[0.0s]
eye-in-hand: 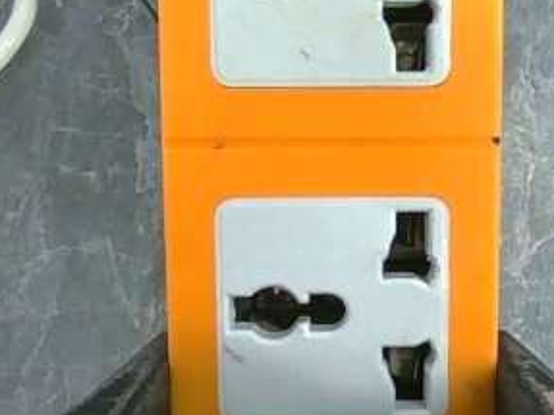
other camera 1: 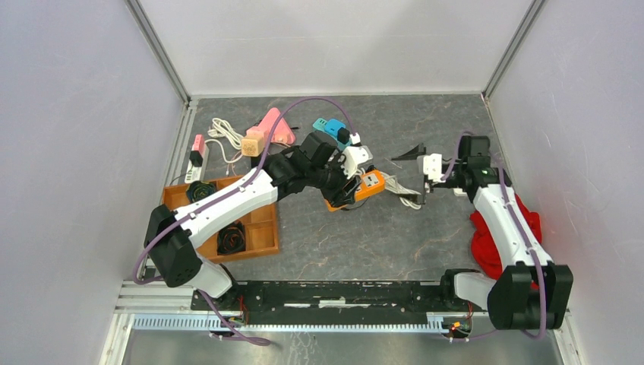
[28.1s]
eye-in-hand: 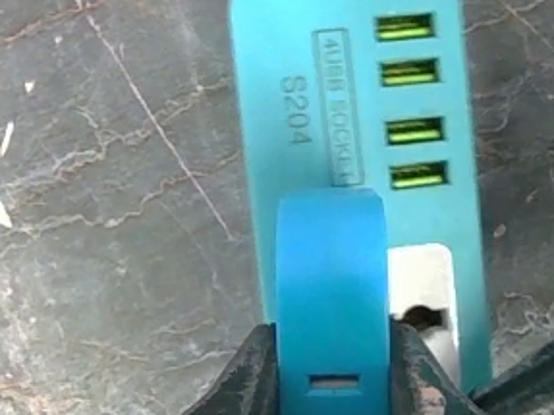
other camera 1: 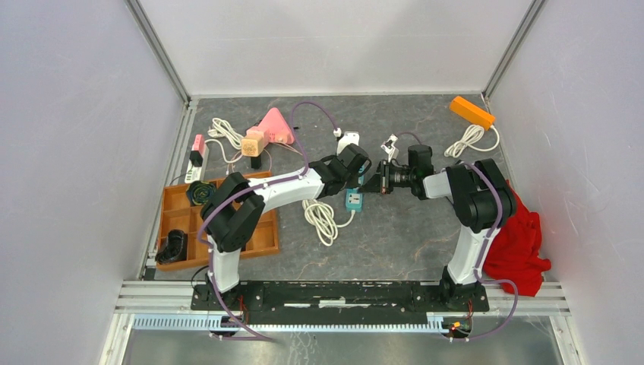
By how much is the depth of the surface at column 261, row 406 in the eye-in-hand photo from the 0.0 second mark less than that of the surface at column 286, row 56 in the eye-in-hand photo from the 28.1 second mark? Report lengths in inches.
2.1 in
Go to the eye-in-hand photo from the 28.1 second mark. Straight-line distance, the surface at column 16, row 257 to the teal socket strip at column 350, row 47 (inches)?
3.7 in
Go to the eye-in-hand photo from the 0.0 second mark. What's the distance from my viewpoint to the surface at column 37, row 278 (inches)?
12.8 in
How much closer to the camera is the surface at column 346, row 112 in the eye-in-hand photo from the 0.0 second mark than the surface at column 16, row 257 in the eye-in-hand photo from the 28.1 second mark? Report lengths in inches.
3.3 in
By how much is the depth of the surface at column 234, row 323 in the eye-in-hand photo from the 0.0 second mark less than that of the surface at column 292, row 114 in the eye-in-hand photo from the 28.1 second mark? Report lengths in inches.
2.1 in
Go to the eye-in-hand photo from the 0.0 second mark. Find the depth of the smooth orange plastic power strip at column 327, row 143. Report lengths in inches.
4.6 in
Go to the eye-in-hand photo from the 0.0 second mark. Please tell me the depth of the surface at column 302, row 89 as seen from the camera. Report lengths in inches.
4.6 in
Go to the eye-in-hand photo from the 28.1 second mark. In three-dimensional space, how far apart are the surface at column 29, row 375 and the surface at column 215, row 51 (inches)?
3.5 in
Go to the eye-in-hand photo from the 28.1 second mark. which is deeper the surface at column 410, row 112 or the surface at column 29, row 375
the surface at column 29, row 375
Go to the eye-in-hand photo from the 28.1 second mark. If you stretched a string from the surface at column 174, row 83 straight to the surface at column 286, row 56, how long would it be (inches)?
1.5 in
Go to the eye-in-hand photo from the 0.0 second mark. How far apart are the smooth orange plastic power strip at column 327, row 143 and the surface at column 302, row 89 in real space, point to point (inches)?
0.3 in
